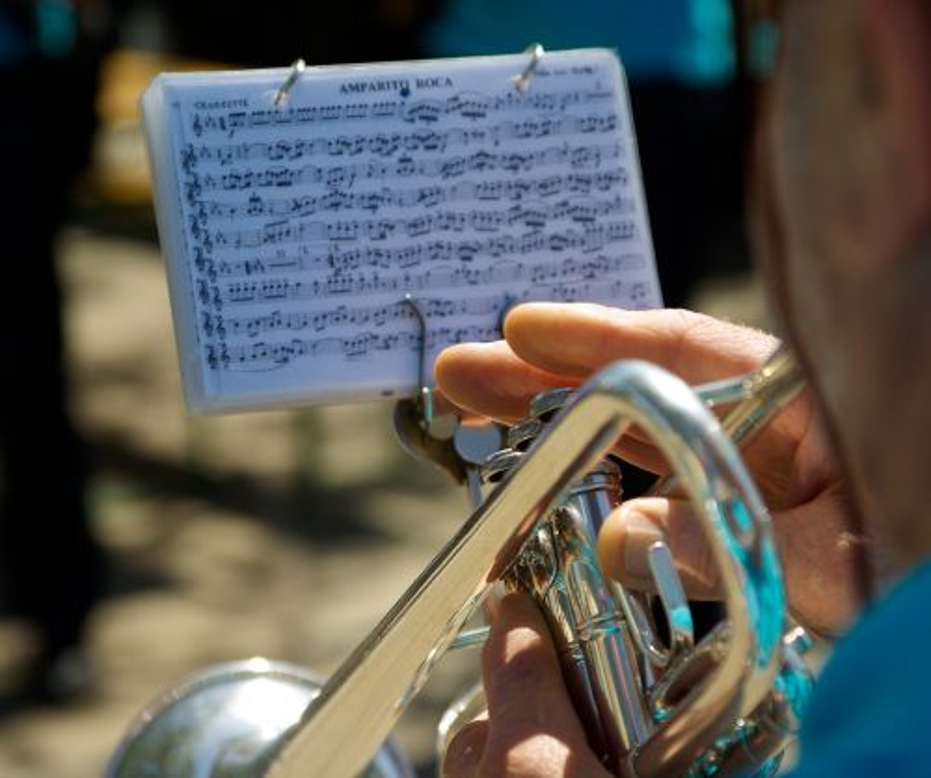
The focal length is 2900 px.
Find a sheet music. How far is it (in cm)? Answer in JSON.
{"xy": [386, 214], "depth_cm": 101.5}
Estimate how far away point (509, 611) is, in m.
0.940
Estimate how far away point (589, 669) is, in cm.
91.4
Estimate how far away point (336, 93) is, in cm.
102.7
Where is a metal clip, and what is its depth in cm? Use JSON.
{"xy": [421, 363], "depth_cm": 101.5}
